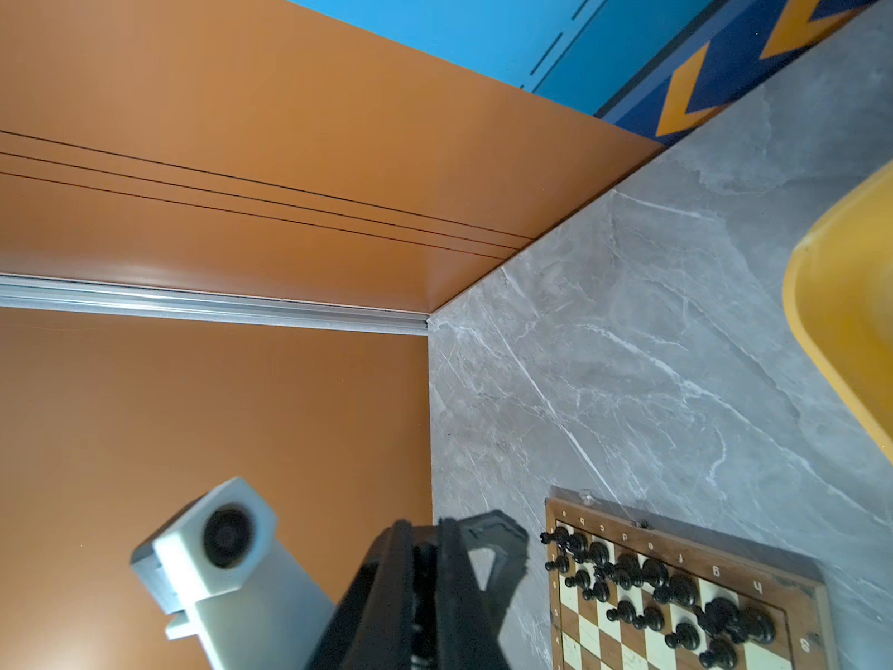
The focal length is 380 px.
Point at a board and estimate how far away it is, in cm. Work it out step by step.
Location: (595, 643)
Opposite edges: (550, 584), (822, 584)
Span in pixels = 822 - 550 = 272 px
Actual span ≈ 24.3 cm
Depth = focal length × actual span / span in pixels = 380 × 24.3 / 272 = 33.9 cm
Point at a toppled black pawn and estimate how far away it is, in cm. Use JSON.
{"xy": [684, 636], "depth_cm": 27.8}
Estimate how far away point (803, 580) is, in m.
0.233
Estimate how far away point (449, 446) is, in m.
0.712
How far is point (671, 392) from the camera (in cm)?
32.4
